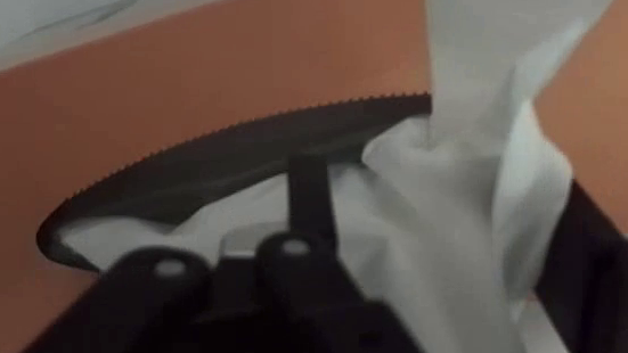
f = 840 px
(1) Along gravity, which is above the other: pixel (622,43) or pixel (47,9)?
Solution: pixel (622,43)
